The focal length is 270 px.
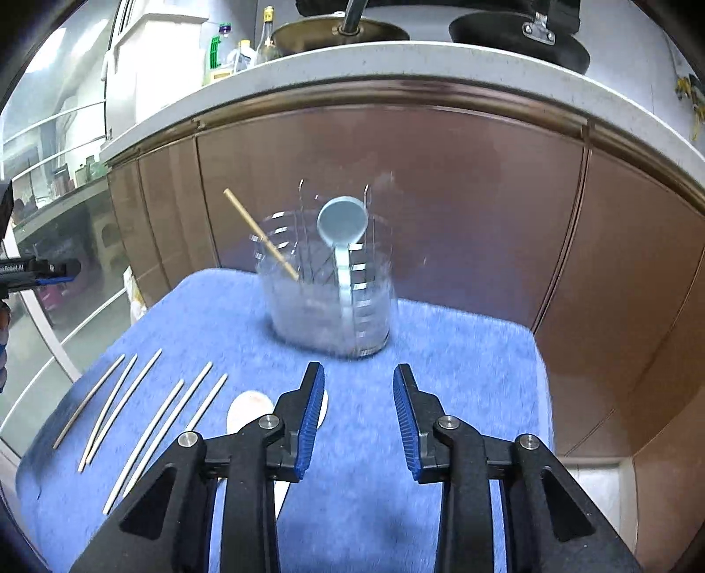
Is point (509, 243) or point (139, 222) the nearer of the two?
point (509, 243)

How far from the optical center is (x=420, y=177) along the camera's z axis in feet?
0.935

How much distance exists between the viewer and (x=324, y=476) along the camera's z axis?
187 mm

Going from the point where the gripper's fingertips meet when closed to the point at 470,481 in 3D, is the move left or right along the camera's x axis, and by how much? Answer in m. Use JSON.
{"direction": "right", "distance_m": 0.026}

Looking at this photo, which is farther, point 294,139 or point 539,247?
point 294,139

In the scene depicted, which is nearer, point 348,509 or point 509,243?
point 348,509

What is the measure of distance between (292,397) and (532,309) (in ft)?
1.153

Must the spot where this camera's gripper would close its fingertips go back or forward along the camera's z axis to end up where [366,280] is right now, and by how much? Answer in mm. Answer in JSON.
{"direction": "forward", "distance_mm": 126}

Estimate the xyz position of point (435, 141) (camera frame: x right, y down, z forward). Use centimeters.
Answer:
(8.5, -17.5, 25.4)

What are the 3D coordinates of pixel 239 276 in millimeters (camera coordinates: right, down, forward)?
(-211, -42, 449)

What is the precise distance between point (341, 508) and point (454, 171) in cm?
34.3

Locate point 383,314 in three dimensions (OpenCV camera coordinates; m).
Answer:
(0.026, 0.015, 0.277)

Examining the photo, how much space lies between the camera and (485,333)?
32.2 centimetres

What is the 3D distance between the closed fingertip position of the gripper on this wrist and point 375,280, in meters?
0.137

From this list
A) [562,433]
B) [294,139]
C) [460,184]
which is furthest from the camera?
[562,433]

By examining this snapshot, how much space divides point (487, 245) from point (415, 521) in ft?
0.982

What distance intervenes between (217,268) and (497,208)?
1.596 feet

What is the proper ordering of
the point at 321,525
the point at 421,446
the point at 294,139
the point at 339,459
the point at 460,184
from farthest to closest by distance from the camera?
the point at 294,139 > the point at 460,184 > the point at 339,459 > the point at 321,525 > the point at 421,446

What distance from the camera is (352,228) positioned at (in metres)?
0.253

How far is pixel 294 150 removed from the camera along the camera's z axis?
313 millimetres

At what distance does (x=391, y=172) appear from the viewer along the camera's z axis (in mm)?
293

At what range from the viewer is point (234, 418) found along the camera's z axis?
0.719ft

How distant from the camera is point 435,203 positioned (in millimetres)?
296

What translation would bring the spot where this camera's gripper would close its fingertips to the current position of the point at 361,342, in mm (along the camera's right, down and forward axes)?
(2, 8, 155)

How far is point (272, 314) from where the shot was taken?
30.9cm

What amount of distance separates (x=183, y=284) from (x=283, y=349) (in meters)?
0.283

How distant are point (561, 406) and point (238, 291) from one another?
0.626 meters
